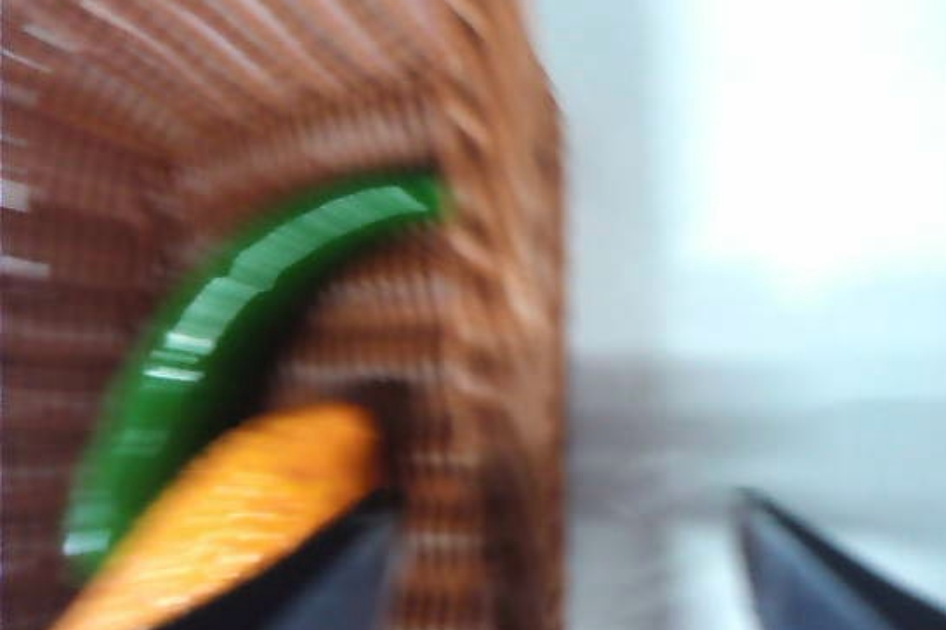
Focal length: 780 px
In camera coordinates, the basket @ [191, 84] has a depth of 22.5 cm.
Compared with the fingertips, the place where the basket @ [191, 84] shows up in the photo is higher.
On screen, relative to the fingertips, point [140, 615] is lower.
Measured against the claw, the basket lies left.
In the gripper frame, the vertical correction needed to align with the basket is 6.4 cm up.
